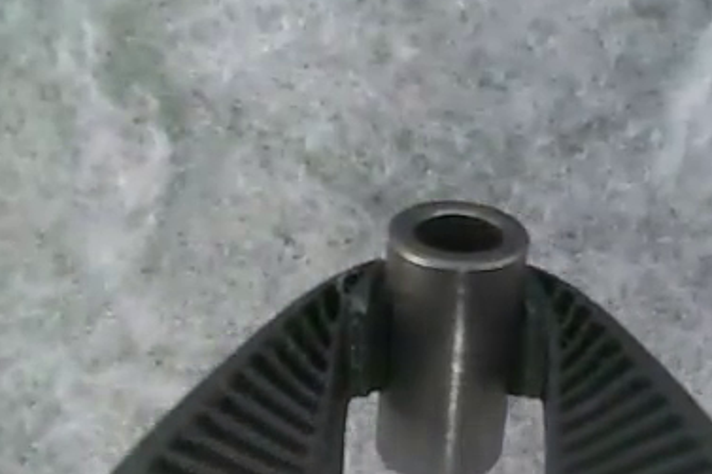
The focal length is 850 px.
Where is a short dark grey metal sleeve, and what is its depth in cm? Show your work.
Pixel: (450, 361)
Endpoints: (388, 339), (521, 347)
Size in pixels = sqrt((521 - 388)^2 + (347 - 339)^2) = 133 px
Real size: about 1.8 cm
Distance = focal length * real size / size in pixels = 850 * 1.8 / 133 = 11.5 cm
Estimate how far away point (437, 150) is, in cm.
13.4
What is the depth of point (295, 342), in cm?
10.8
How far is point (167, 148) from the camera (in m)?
0.137
